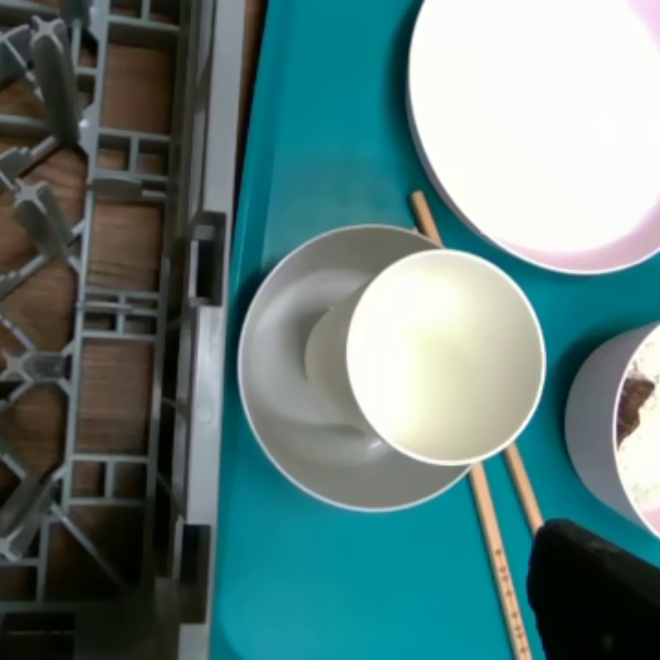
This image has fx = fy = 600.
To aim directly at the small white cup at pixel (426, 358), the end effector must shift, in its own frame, down.
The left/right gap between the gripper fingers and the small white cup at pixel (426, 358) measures 6.6 cm right.
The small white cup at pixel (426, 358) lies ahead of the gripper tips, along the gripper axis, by 12.2 cm.
